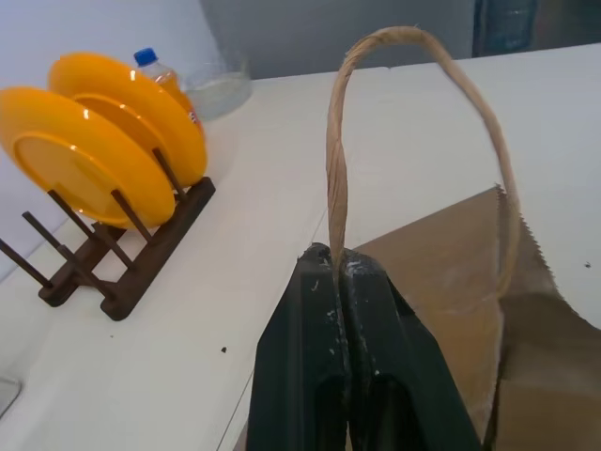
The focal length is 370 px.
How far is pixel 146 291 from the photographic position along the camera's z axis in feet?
1.32

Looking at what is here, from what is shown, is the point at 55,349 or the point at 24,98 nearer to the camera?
the point at 24,98

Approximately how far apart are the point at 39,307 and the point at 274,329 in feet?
1.56

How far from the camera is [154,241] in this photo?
1.299 ft

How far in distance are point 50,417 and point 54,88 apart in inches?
12.03

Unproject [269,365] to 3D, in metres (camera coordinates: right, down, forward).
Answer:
(-0.005, 0.023, 0.061)

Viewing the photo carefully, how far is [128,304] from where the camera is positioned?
36.5cm

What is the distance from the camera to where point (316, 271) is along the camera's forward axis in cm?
7.9

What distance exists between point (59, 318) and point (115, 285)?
9.4 centimetres

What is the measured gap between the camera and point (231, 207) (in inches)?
18.44

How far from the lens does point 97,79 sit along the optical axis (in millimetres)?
340

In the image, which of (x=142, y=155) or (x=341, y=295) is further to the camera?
(x=142, y=155)

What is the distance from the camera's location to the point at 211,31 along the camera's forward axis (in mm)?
742

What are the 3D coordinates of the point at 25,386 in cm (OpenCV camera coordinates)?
(-26.3, 15.2, 35.3)

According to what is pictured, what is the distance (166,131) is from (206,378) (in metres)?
0.24

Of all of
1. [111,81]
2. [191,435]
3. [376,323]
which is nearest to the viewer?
[376,323]

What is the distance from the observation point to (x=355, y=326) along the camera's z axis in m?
0.07

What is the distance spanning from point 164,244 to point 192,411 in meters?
0.17

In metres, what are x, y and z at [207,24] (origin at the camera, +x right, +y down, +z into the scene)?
(-0.184, -0.406, 0.729)

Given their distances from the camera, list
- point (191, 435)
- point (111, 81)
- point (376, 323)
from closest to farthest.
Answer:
point (376, 323) < point (191, 435) < point (111, 81)

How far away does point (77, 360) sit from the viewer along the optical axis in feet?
1.18
